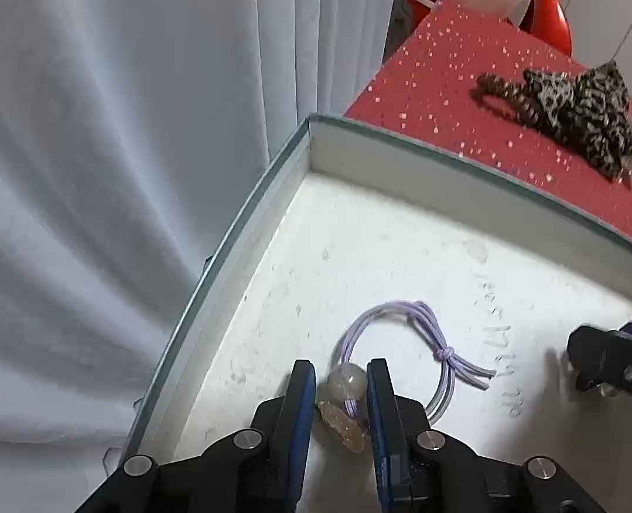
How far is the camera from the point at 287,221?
15.8cm

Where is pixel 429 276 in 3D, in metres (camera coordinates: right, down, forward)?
(0.047, 0.008, 0.145)

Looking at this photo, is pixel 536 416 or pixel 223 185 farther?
pixel 223 185

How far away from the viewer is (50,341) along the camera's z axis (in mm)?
280

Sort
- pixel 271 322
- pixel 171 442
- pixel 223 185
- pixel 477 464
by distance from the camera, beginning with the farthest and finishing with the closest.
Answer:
pixel 223 185 → pixel 271 322 → pixel 171 442 → pixel 477 464

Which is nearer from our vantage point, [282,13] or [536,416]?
[536,416]

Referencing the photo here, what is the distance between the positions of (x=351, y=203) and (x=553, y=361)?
0.115 m

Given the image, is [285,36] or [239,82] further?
[285,36]

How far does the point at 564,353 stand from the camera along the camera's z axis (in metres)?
0.128

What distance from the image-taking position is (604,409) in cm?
11.5

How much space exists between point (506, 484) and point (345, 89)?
2.597 feet

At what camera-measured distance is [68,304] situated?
0.275 metres

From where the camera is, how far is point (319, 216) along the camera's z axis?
0.158 meters

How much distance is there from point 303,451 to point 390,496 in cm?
2.6

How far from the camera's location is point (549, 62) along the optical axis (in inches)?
10.26

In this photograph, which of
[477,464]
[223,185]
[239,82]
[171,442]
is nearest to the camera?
[477,464]

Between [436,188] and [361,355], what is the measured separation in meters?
0.078

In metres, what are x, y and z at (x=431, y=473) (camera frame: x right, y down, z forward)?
(0.025, 0.048, 0.067)

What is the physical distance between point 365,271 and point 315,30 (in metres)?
0.454

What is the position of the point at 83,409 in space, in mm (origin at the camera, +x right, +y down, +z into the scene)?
(-313, 195, 377)

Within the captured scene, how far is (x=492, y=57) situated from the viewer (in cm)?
24.9

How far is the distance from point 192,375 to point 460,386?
0.325 ft

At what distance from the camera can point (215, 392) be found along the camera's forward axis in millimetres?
123
